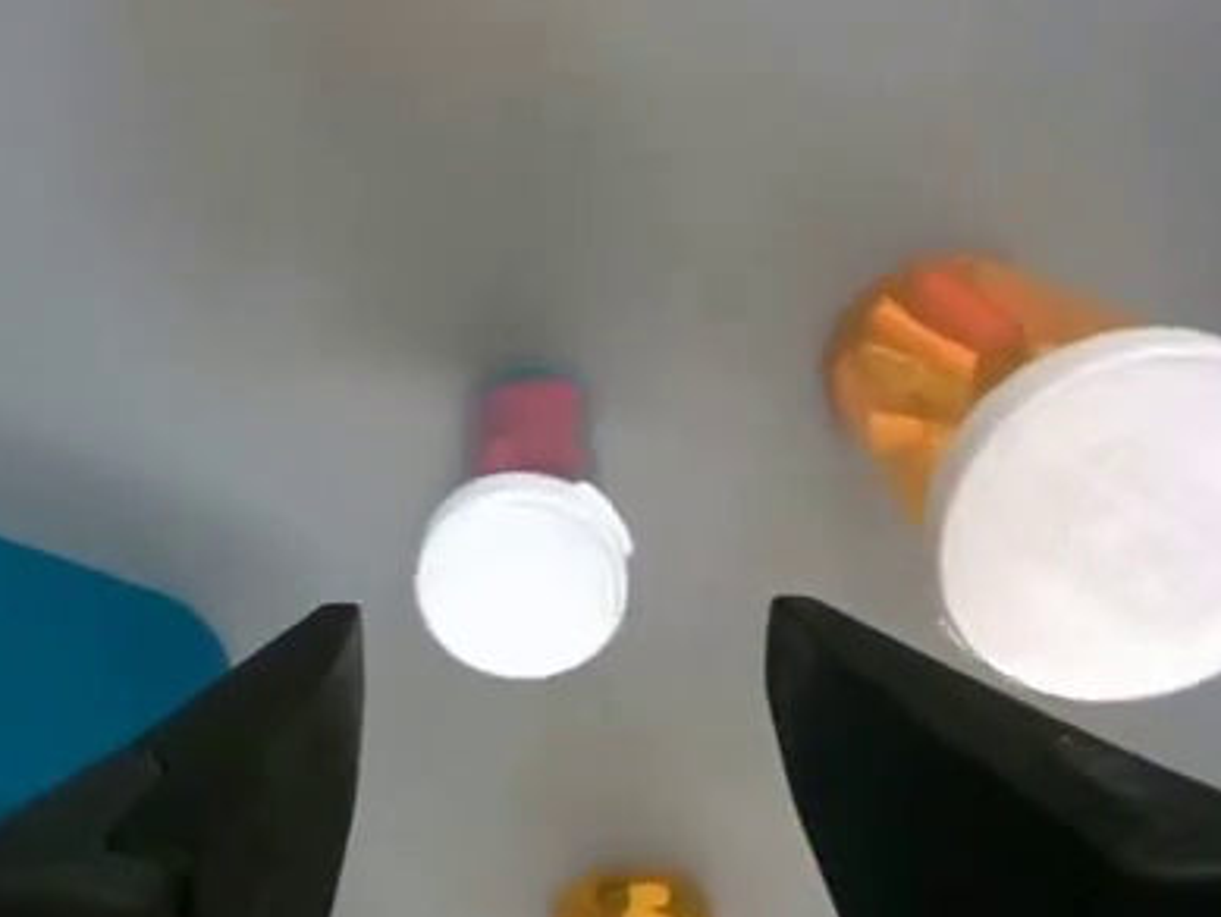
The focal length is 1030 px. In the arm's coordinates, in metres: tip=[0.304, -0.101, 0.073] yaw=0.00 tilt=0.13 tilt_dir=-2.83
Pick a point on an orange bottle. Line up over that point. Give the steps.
Orange bottle: at (1078, 488)
Where the gripper would land: (596, 563)
Error right in the image ≈ 0.055 m
Error up in the image ≈ 0.014 m
Image right, in the arm's axes = (cos(yaw), sin(yaw)) = (cos(0.00), sin(0.00)) = (1.000, 0.000)
Image up, in the arm's axes = (-sin(yaw), cos(yaw)) = (0.000, 1.000)
Move = error right × image right + error up × image up = 0.055 × (1.000, 0.000) + 0.014 × (0.000, 1.000) = (0.055, 0.014) m
Goal = tip + move = (0.304, -0.101) + (0.055, 0.014) = (0.359, -0.087) m
Distance to move = √(0.055² + 0.014²) = 0.057 m
Lined up to begin with (within 0.02 m)? 0.057 ≥ 0.02, so no
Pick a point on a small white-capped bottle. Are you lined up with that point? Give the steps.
Small white-capped bottle: at (522, 563)
Where the gripper would land: (596, 563)
Error right in the image ≈ -0.009 m
Error up in the image ≈ 0.000 m
Image right, in the arm's axes = (cos(yaw), sin(yaw)) = (cos(0.00), sin(0.00)) = (1.000, 0.000)
Image up, in the arm's axes = (-sin(yaw), cos(yaw)) = (0.000, 1.000)
Move = error right × image right + error up × image up = -0.009 × (1.000, 0.000) + 0.000 × (0.000, 1.000) = (-0.009, 0.000) m
Goal = tip + move = (0.304, -0.101) + (-0.009, 0.000) = (0.295, -0.101) m
Distance to move = √((-0.009)² + 0.000²) = 0.009 m
Lined up (within 0.02 m)? 0.009 < 0.02, so yes
